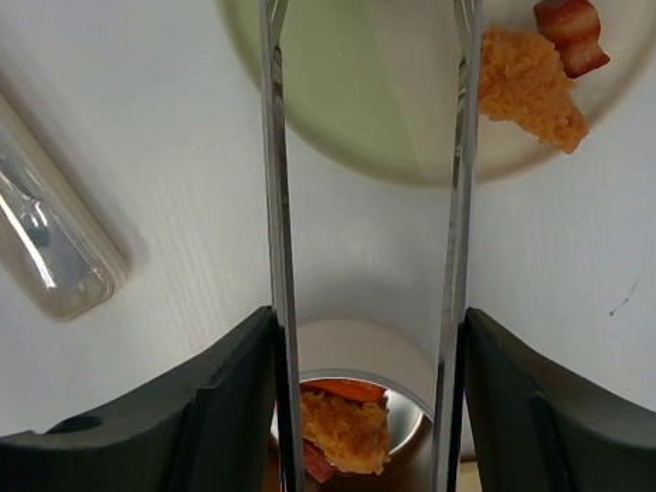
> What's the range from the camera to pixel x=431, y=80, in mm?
It's 259 millimeters away.
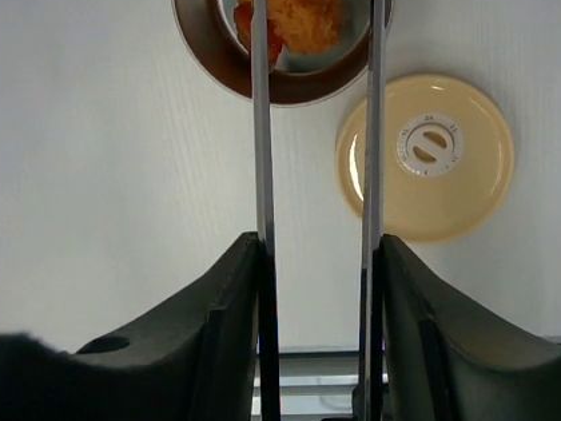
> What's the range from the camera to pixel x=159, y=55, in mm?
It's 344 millimeters away.
